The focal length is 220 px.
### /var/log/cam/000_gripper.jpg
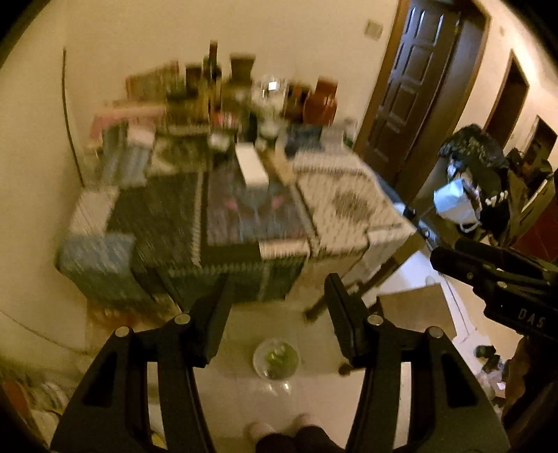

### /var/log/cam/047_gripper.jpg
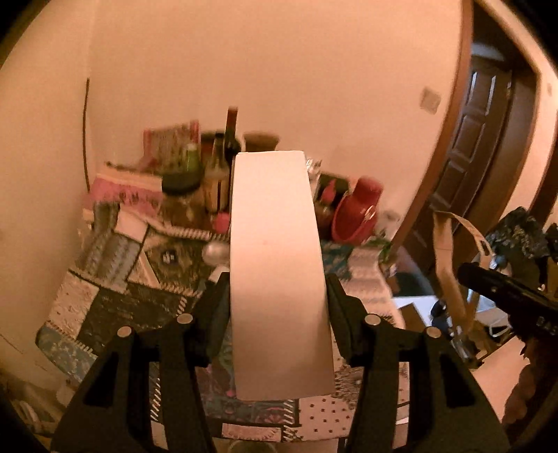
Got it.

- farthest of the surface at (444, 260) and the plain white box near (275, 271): The surface at (444, 260)
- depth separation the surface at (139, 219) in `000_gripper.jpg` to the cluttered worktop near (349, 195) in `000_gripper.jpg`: 13.0 cm
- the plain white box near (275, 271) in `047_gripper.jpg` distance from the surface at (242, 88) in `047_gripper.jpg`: 68.7 cm
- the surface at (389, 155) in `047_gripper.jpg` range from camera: 71.8 cm
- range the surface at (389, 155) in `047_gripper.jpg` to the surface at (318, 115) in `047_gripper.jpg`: 31.5 cm
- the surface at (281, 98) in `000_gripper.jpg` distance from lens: 76.9 cm
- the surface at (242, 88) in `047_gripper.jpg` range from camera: 59.4 cm
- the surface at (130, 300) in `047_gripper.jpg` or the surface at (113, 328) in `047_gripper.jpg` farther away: The surface at (130, 300) in `047_gripper.jpg`
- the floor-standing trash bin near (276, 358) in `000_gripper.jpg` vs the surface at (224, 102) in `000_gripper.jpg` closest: The surface at (224, 102) in `000_gripper.jpg`
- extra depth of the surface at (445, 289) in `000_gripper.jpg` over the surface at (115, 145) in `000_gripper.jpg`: 74.6 cm
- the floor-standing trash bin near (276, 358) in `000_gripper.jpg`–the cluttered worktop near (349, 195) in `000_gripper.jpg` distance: 73.1 cm
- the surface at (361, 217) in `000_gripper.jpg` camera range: 43.3 cm
